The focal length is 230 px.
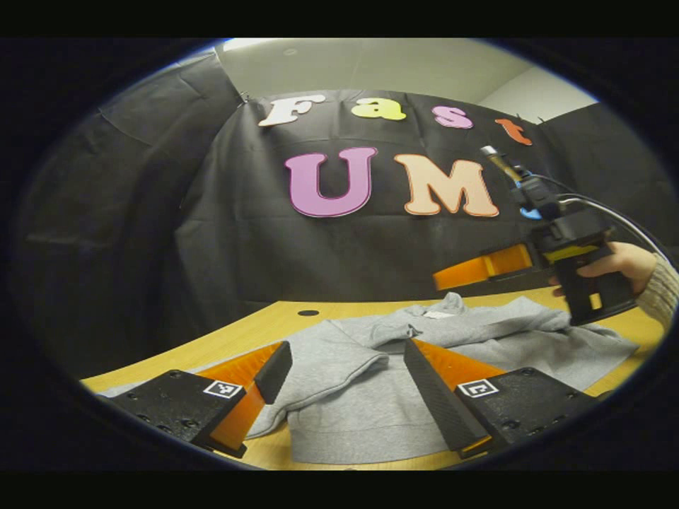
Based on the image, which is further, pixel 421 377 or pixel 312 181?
pixel 312 181

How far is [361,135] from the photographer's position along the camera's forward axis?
0.694 m

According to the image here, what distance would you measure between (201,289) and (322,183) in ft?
1.891

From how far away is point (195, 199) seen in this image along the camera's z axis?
0.693 m

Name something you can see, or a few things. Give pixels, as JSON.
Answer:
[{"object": "wooden table", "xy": [238, 336]}, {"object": "grey sweatshirt", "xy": [351, 417]}]

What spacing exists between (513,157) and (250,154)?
40.58 inches

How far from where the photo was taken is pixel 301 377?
7.73 inches

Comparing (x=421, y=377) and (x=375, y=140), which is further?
(x=375, y=140)

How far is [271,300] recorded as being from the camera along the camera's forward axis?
692 millimetres

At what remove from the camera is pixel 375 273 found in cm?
67.6

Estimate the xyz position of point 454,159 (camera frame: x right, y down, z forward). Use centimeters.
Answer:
(41.0, -39.6, 67.7)

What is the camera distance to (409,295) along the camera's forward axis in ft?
2.205

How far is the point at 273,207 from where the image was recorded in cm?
68.9

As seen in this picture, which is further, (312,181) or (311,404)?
(312,181)

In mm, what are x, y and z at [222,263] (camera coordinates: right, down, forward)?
(-393, 32, 687)

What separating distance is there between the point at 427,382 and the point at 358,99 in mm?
999

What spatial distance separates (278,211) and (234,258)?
0.227 metres

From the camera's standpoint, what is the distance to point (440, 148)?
68.5 centimetres
